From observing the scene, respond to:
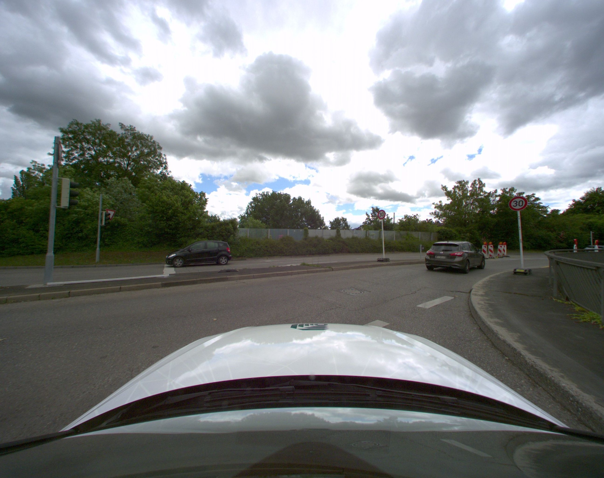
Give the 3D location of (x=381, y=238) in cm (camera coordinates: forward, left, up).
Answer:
(2680, -892, -14)

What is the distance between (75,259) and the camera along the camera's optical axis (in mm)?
14391

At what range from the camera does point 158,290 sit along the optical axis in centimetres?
663

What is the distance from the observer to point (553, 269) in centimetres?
545

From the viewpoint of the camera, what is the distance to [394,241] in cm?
2748

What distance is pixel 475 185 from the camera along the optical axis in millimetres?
32910

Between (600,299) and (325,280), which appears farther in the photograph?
(325,280)

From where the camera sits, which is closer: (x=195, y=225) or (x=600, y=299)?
(x=600, y=299)

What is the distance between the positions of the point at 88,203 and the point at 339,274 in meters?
18.0

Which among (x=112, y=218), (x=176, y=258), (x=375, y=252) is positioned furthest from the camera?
(x=375, y=252)

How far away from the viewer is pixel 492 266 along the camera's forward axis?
43.4 feet

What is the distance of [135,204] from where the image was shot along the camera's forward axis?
802 inches

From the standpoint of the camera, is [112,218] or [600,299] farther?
[112,218]

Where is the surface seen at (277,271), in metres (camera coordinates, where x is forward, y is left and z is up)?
(9.60, 1.21, -1.42)

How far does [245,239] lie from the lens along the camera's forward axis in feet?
64.8

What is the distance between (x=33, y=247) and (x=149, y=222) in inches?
266

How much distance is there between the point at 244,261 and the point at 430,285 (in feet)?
42.9

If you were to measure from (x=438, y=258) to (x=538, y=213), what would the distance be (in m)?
38.5

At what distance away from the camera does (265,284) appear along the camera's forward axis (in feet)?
25.2

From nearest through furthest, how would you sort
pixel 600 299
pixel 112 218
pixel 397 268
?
pixel 600 299 < pixel 397 268 < pixel 112 218

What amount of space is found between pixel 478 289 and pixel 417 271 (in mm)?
4762

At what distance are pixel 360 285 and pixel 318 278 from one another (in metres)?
1.86

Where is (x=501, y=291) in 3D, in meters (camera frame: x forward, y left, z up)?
(6.04, -5.22, -1.42)
